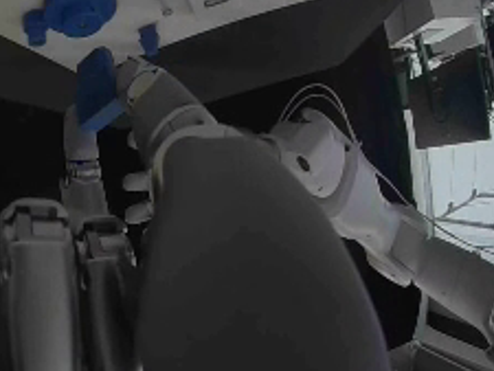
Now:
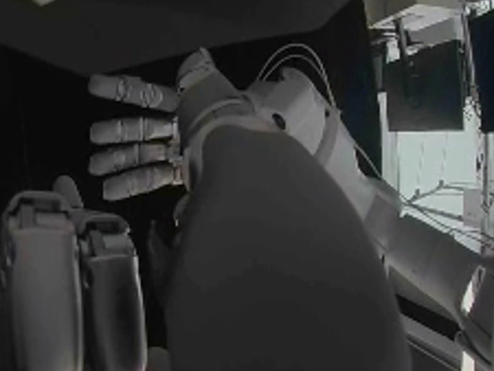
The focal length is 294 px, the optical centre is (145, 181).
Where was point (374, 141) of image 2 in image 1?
[402, 162]
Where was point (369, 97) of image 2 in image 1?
[395, 117]
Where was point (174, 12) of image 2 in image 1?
[206, 71]
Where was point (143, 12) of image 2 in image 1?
[178, 74]
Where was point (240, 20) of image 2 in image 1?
[266, 69]
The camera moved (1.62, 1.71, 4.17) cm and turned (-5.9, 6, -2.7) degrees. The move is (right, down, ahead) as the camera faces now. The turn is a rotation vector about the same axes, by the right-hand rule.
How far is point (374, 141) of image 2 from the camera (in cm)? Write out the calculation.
Match in image 1: (402, 162)
Lens distortion: too large to triangulate
Depth by eye ~ 117.4 cm
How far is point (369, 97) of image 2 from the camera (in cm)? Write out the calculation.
Match in image 1: (395, 117)
Lens distortion: too large to triangulate
Depth by eye ~ 114.2 cm
